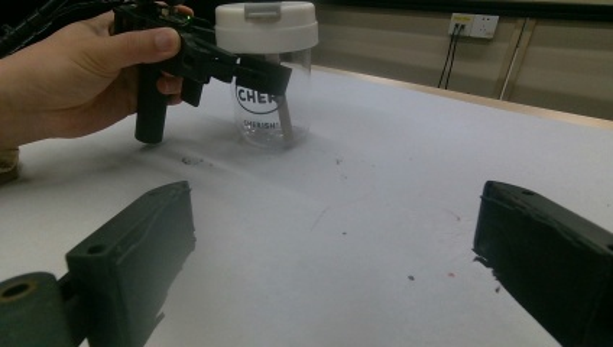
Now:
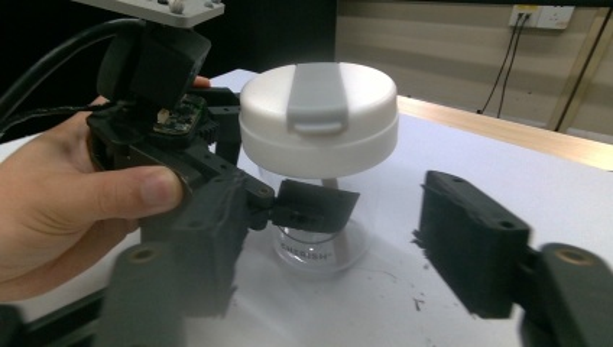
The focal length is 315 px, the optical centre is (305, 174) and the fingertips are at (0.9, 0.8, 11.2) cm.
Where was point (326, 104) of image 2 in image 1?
[270, 5]
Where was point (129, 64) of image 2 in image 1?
out of view
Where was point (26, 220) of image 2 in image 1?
[76, 58]
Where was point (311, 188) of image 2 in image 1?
[260, 60]
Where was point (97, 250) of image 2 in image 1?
[110, 117]
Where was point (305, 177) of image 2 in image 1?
[255, 54]
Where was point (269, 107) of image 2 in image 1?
[233, 8]
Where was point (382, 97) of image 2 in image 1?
[306, 7]
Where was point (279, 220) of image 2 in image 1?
[240, 75]
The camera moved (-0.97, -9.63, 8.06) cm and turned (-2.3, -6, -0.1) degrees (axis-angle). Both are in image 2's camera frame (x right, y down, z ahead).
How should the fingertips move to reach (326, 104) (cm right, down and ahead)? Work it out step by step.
In image 1: (270, 5)
Lens distortion: small
Corrected for the turn = (270, 5) rotated by (2.3, 6, 0.1) degrees = (303, -11)
Parallax in y = -11 - 104 = -115 px
Pixels from centre = -11 - 174 = -185 px
Depth = (focal length × move down - pixels from centre × move ahead) / parallax = (315 × (-9.63) - (-185) × 8.06) / (-115) = (-3033.45 - (-1491.1)) / (-115) = -1542.35 / (-115) = 13.4 cm
Right of the camera = (x - centre x) × depth / focal length = (326 - 305) × 13.4 / 315 = 0.9 cm
Down from the camera = (y - centre y) × depth / focal length = (104 - 174) × 13.4 / 315 = -3.0 cm
Offset = (right, down, depth) - fingertips = (0.9, -3.0, 13.4) - (0.9, 0.8, 11.2) = (0.0, -3.8, 2.2) cm
Between the fingers? no
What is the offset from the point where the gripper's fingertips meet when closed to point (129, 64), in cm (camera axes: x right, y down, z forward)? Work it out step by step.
In image 1: out of view, so can't triangulate
Depth by eye ≈ 12.9 cm
Right of the camera = (x - centre x) × depth / focal length = (129 - 305) × 12.9 / 315 = -7.2 cm
Down from the camera = (y - centre y) × depth / focal length = (64 - 174) × 12.9 / 315 = -4.5 cm
Offset = (right, down, depth) - fingertips = (-7.2, -4.5, 12.9) - (0.9, 0.8, 11.2) = (-8.1, -5.3, 1.7) cm
Between the fingers? no
